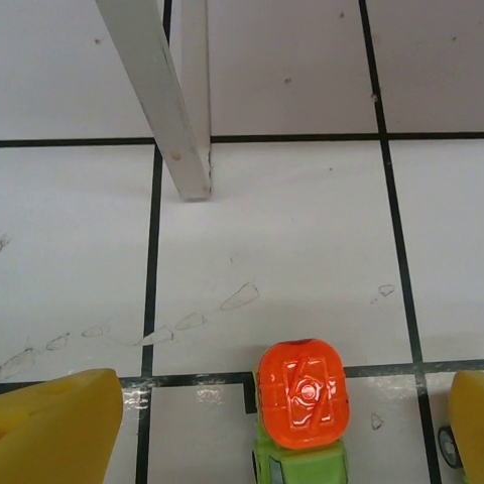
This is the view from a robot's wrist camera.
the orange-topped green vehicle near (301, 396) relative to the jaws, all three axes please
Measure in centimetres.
Should be 0.5 cm to the right, 1.5 cm down and 1.2 cm forward.
